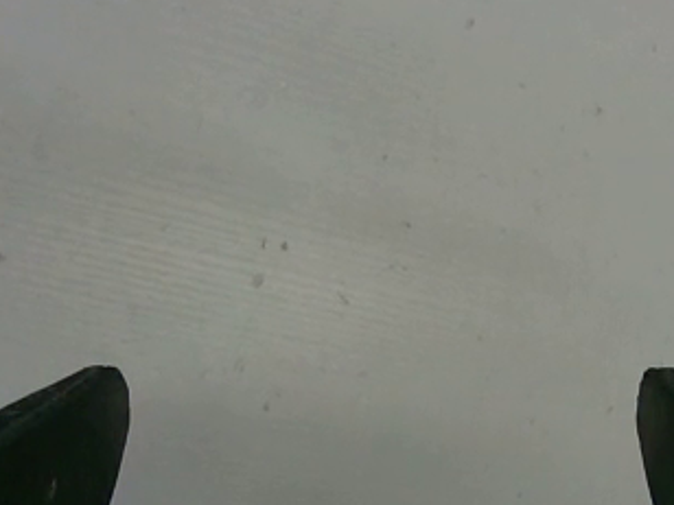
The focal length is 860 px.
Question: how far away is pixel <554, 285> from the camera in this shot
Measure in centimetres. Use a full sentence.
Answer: Pixel <554, 285> is at a depth of 36.6 centimetres.

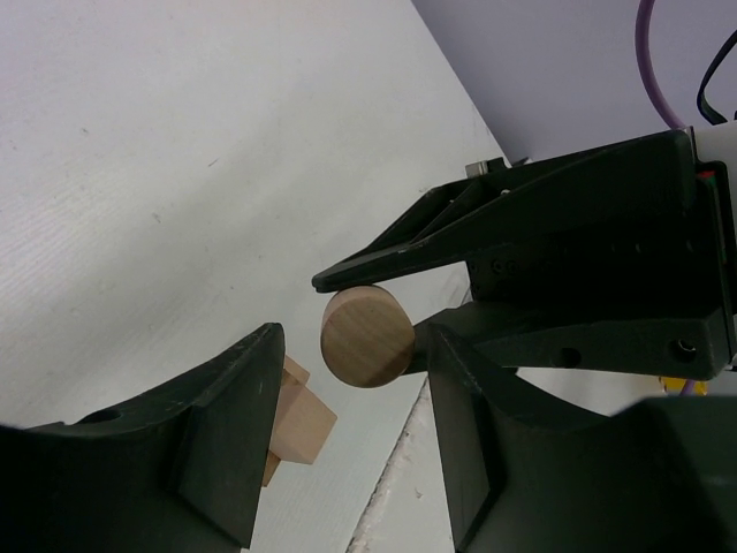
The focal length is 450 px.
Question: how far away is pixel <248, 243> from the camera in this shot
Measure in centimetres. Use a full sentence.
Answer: Pixel <248, 243> is at a depth of 35.4 centimetres.

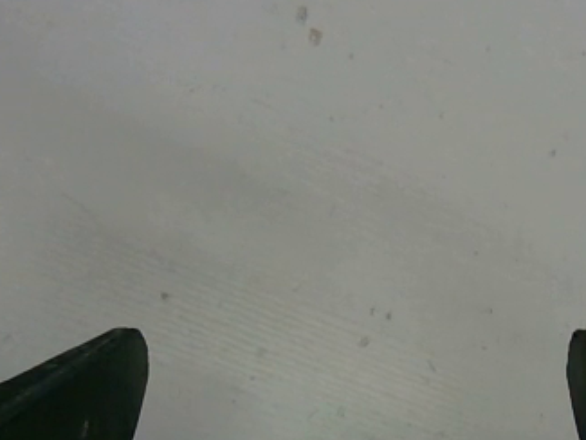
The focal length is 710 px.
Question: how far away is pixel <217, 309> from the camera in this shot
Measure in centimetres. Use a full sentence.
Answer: Pixel <217, 309> is at a depth of 28.6 centimetres.

